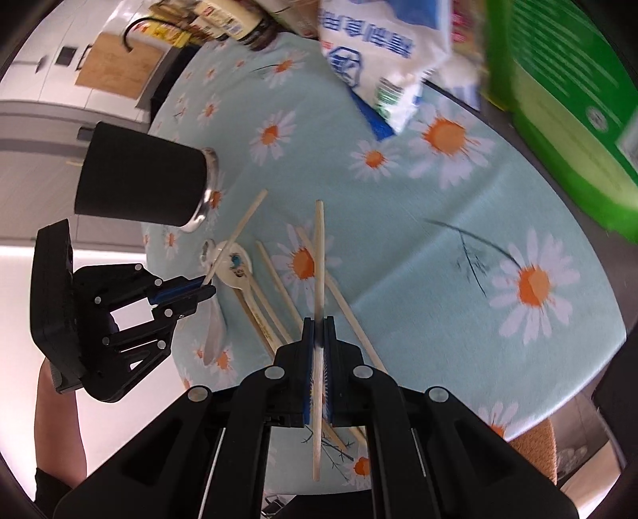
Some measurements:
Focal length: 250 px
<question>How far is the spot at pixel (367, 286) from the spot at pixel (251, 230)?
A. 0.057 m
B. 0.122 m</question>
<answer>B</answer>
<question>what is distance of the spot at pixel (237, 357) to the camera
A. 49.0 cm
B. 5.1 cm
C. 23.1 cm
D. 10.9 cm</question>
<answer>C</answer>
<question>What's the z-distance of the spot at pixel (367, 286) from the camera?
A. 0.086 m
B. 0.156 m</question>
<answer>B</answer>
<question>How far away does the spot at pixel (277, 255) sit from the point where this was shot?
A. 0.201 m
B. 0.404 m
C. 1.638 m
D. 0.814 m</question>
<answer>A</answer>
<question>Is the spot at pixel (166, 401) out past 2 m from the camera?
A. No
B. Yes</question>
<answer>A</answer>
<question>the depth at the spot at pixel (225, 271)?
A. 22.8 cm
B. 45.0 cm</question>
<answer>A</answer>
